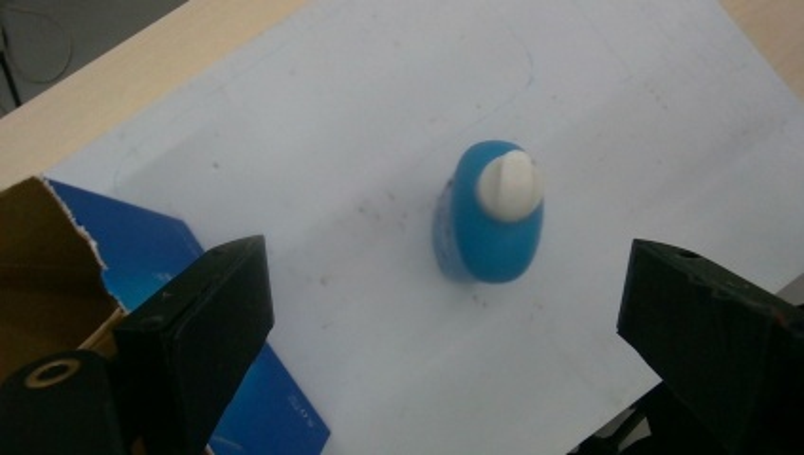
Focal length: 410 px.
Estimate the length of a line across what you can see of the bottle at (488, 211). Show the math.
Actual size ≈ 8.1 cm
Edges: (484, 281), (493, 141)
Size in pixels = √((493 − 484)² + (281 − 141)²) = 140 px
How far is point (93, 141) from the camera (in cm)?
40.6
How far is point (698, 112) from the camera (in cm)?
41.0
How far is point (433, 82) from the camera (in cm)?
41.2
